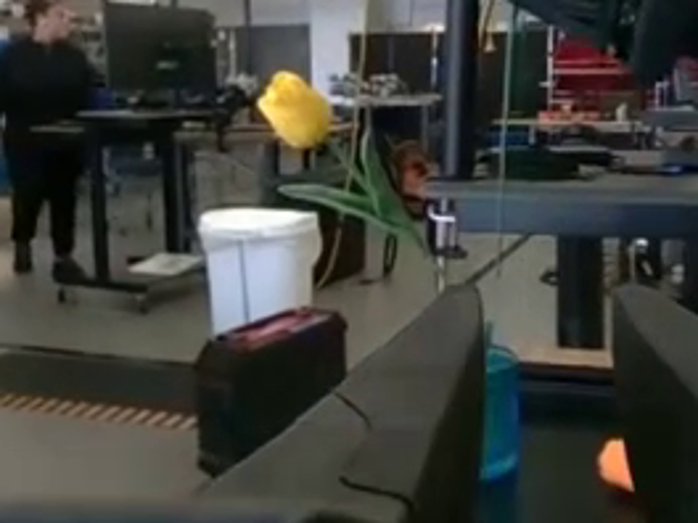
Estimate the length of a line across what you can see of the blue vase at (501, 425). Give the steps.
Physical size: about 9.2 cm
Edges: (498, 480), (506, 351)
Size in pixels = sqrt((506 - 498)^2 + (480 - 351)^2) = 129 px
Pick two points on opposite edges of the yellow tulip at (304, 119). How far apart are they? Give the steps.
Physical size: about 4.5 cm
Edges: (270, 85), (324, 139)
Size in pixels = sqrt((324 - 270)^2 + (139 - 85)^2) = 76 px
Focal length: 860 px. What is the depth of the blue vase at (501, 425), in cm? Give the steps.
Depth = focal length * physical size / size in pixels = 860 * 9.2 / 129 = 61.3 cm
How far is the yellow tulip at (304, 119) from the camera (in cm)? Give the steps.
Depth = focal length * physical size / size in pixels = 860 * 4.5 / 76 = 50.9 cm
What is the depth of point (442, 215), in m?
1.153
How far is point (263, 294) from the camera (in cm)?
310.8
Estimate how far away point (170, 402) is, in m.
2.943
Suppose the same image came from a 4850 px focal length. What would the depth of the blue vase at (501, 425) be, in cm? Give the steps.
Depth = focal length * physical size / size in pixels = 4850 * 9.2 / 129 = 345.9 cm
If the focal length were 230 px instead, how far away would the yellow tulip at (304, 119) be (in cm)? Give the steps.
Depth = focal length * physical size / size in pixels = 230 * 4.5 / 76 = 13.6 cm
